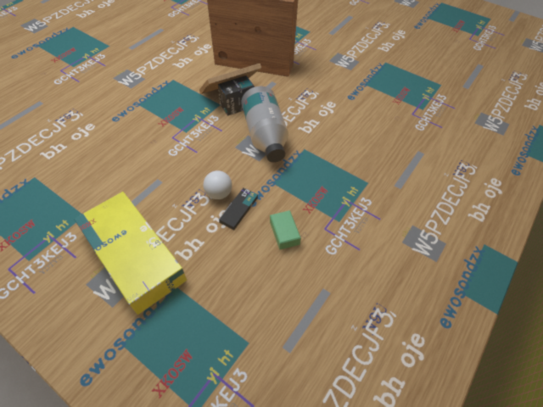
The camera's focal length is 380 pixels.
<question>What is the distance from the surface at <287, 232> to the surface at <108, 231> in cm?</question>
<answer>23.8 centimeters</answer>
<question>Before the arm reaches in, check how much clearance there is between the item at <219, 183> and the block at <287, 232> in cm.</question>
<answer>7.2 centimeters</answer>
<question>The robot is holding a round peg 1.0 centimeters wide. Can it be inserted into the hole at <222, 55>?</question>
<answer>yes</answer>
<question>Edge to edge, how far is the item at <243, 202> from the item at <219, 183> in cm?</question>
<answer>1.1 centimeters</answer>
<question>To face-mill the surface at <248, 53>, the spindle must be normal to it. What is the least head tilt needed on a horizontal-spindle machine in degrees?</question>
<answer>0°</answer>
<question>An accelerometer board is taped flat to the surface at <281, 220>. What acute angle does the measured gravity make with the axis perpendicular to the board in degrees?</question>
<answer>0°</answer>
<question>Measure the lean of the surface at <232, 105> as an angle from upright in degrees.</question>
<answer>0°</answer>
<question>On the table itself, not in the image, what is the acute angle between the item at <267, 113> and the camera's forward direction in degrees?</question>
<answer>14°</answer>
